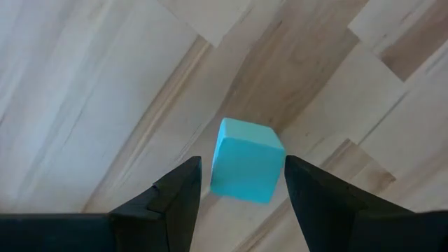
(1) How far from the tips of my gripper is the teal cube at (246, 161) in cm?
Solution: approx 1.2 centimetres
